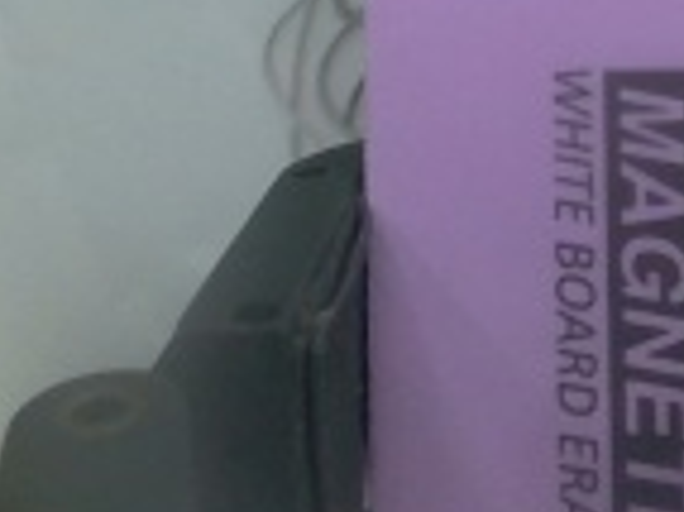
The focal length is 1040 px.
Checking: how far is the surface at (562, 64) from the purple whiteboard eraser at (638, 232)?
Estimated: 1.6 centimeters.
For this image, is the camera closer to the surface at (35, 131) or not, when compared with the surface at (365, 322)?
No.
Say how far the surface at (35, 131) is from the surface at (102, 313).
Best guess: 4.3 centimeters.
